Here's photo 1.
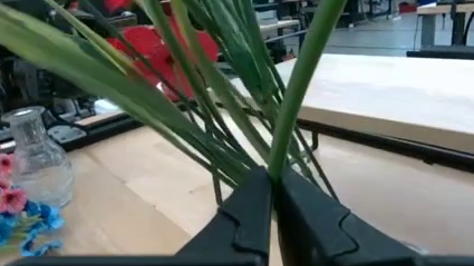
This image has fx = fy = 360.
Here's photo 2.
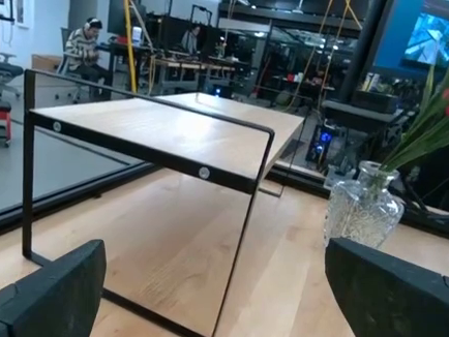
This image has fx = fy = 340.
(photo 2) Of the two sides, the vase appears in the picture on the right.
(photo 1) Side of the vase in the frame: left.
